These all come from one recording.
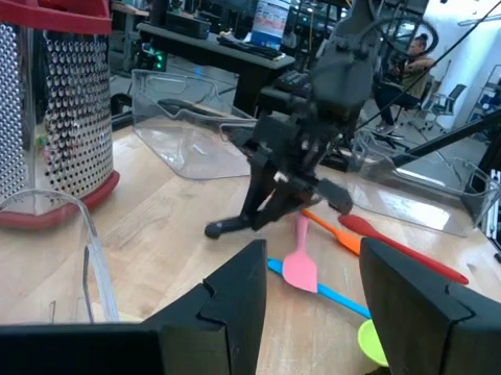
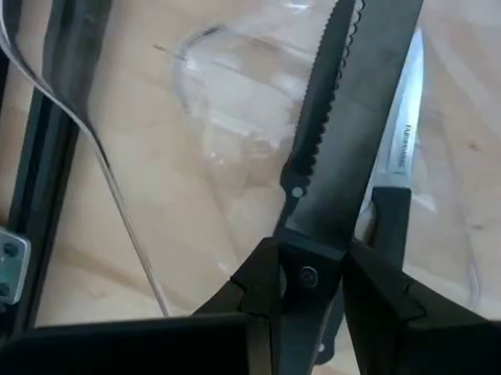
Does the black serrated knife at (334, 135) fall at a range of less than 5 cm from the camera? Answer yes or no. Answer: No.
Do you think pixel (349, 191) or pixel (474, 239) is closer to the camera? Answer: Pixel (349, 191).
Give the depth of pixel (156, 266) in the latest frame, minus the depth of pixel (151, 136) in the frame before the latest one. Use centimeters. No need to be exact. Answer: -37 cm.
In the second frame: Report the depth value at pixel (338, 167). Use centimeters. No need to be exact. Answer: Approx. 9 cm.
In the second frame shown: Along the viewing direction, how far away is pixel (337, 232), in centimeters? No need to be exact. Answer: Approx. 9 cm.
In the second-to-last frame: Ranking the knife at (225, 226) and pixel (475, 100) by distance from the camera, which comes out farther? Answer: Pixel (475, 100).
